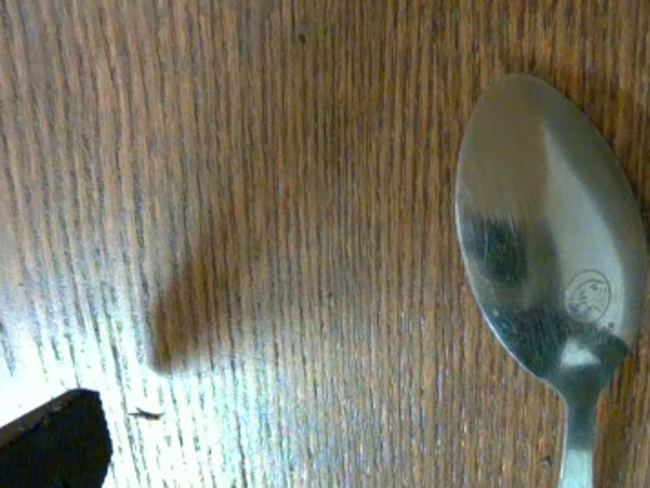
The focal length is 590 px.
Query: Sideways distance, fingertips to the shiny metal spoon located at column 547, row 206 (centimetres)? No need to be exact. Number only. Count right as positive.
Result: 2
Query: how far away is the shiny metal spoon located at column 547, row 206 from the camera in this shot
Give it in centimetres. No need to be exact. Number only.
Result: 8
Query: For alignment with the shiny metal spoon located at column 547, row 206, how much vertical motion in the tool frame does the gripper need (centimetres)? No need to be exact. Number only. Use signs: + is down.
Result: -4
